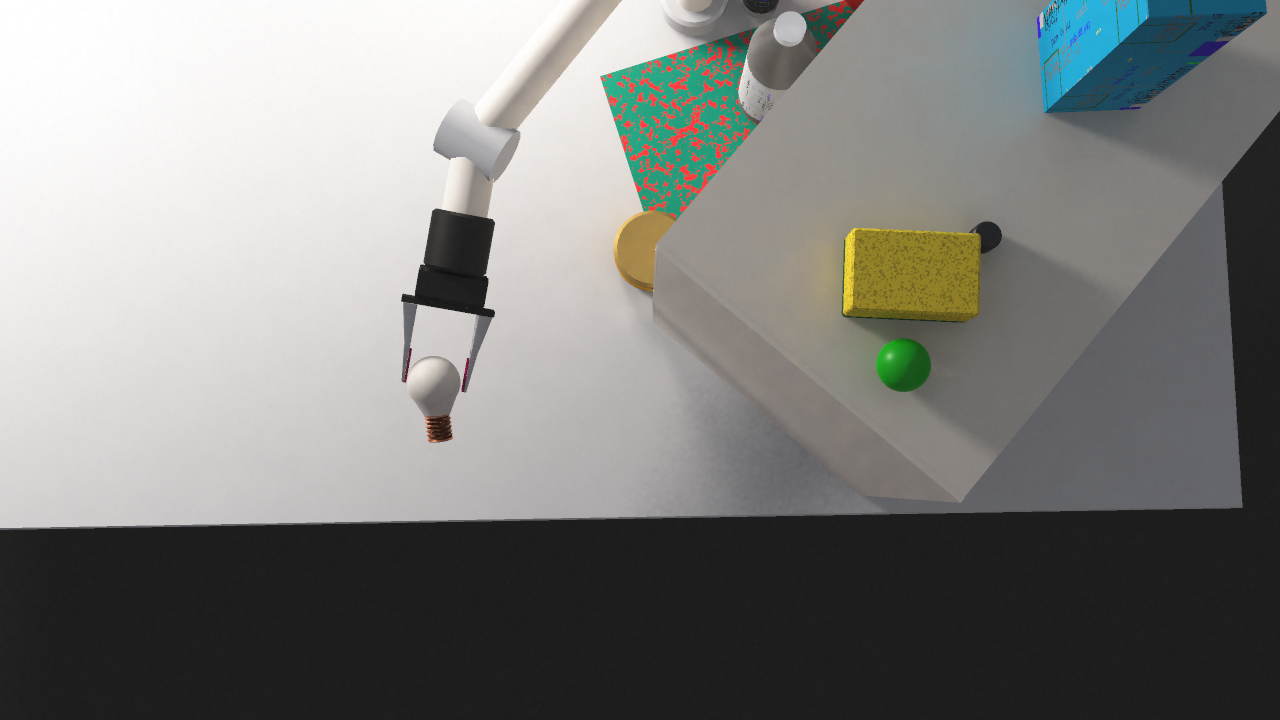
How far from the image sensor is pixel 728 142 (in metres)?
1.403

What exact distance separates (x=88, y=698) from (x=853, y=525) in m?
1.359

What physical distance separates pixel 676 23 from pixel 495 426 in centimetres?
48.9

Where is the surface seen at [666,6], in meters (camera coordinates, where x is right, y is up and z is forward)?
(0.029, 0.391, 1.385)

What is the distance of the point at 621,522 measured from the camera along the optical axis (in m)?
2.191

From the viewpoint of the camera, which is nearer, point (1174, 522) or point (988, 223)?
point (988, 223)

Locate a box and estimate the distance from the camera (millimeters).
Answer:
[1130,47], 818 millimeters

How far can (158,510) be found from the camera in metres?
1.368

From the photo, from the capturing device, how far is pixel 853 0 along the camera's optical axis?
1373 millimetres

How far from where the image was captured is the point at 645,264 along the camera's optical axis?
53.33 inches

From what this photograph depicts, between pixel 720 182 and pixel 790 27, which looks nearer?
pixel 720 182

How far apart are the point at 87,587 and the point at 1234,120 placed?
1960mm

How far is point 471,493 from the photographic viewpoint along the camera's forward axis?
4.490ft

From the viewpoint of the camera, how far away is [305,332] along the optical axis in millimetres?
1386

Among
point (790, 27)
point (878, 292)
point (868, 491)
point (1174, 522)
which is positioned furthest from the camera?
point (1174, 522)

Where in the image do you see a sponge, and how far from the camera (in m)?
(911, 275), 0.912 m

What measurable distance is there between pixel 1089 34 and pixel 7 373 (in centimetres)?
115.9

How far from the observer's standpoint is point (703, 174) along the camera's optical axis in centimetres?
139.9

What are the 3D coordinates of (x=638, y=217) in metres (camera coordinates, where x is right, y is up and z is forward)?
(-0.002, 0.155, 1.359)
